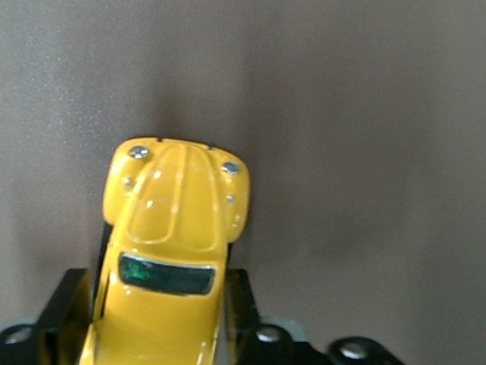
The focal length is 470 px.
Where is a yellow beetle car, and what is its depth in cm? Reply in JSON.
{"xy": [176, 194], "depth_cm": 14.6}
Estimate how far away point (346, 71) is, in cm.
16.9
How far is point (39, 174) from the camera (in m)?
0.167
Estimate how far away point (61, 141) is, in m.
0.167
